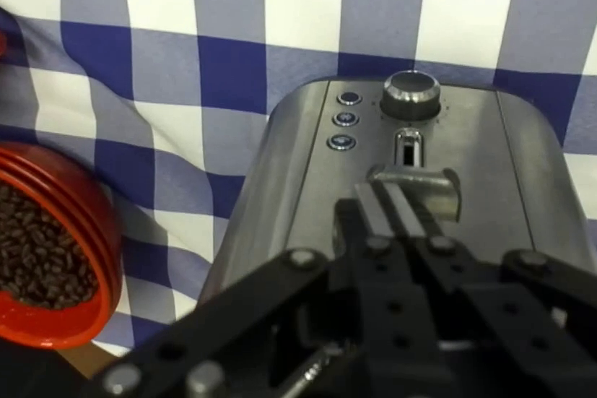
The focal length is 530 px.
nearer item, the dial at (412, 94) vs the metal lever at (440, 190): the metal lever
